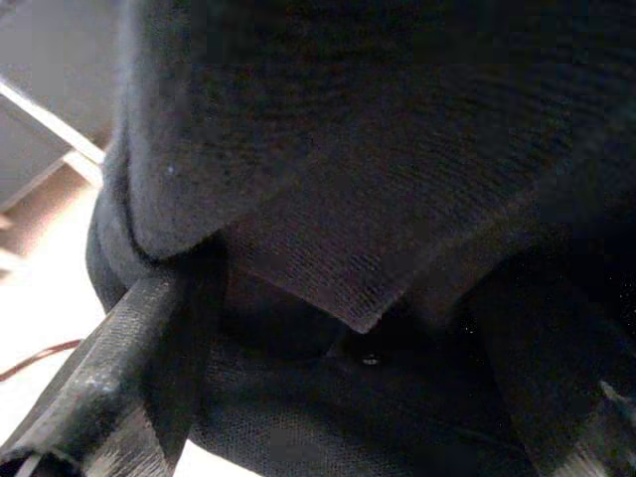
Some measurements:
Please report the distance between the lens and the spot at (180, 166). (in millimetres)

60 millimetres

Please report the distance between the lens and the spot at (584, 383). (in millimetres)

60 millimetres

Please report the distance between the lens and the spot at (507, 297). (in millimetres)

80 millimetres

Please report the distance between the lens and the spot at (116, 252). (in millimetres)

83 millimetres

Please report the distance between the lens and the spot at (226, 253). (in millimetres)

87 millimetres

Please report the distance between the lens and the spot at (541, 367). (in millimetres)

69 millimetres

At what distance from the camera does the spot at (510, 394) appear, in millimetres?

77 millimetres

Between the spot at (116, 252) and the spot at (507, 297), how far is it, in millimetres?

81 millimetres

